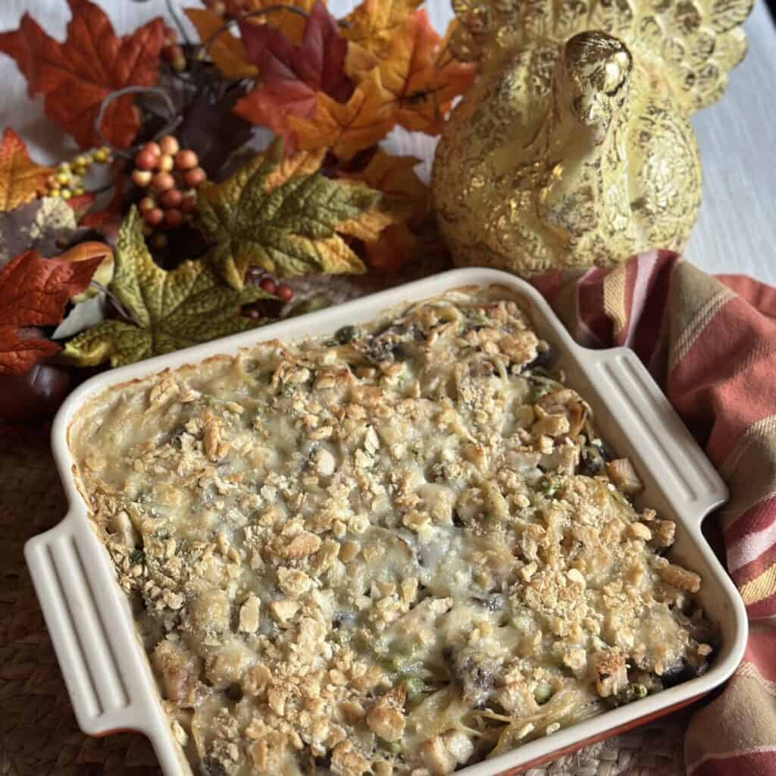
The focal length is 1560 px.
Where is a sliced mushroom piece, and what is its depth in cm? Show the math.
Pixel: (474, 676)
Opposite edges: (461, 652), (486, 701)
Size in pixels = √((486 - 461)² + (701 - 652)²) = 55 px
Real size ≈ 2.3 cm
Distance = focal length · real size / size in pixels = 1560 · 2.3 / 55 = 65.2 cm
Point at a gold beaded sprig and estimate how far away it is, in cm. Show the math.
Pixel: (76, 173)
Opposite edges: (47, 195), (108, 147)
Size in pixels = √((108 - 47)² + (195 - 147)²) = 78 px
Real size ≈ 4.4 cm
Distance = focal length · real size / size in pixels = 1560 · 4.4 / 78 = 88.0 cm
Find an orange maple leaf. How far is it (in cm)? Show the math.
Pixel: (417, 73)
Opposite edges: (355, 44), (449, 107)
Size in pixels = √((449 - 355)² + (107 - 44)²) = 113 px
Real size ≈ 6.3 cm
Distance = focal length · real size / size in pixels = 1560 · 6.3 / 113 = 87.0 cm
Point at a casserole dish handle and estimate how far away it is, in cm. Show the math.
Pixel: (88, 628)
Opposite edges: (55, 526), (119, 728)
Size in pixels = √((119 - 55)² + (728 - 526)²) = 212 px
Real size ≈ 8.9 cm
Distance = focal length · real size / size in pixels = 1560 · 8.9 / 212 = 65.5 cm
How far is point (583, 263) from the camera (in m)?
0.796
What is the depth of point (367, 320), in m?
0.763
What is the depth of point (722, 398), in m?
0.732
